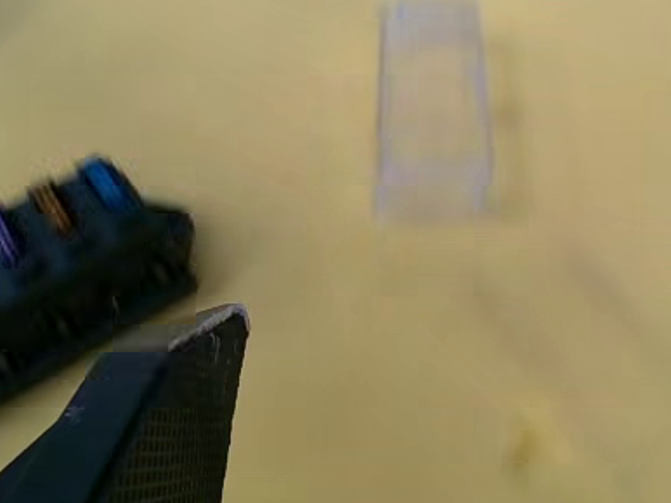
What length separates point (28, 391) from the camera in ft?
0.656

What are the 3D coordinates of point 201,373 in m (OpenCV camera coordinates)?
(-0.016, 0.015, 0.086)

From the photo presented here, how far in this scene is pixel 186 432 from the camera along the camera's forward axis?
0.257 feet

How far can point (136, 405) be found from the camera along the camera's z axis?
0.069 m

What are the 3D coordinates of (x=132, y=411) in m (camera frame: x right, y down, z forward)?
(-0.019, 0.015, 0.068)

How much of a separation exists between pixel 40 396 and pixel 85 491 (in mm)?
155

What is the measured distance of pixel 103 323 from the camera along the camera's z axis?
0.202 m

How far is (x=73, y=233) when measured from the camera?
0.197 meters

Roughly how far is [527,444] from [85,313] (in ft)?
0.412

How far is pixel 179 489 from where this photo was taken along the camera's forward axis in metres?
0.075

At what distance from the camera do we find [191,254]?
0.229m

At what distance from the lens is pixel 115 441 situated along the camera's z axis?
0.211ft

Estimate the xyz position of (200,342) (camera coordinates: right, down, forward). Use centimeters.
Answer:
(-1.6, 1.1, 8.6)

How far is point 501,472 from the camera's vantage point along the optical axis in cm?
16.0
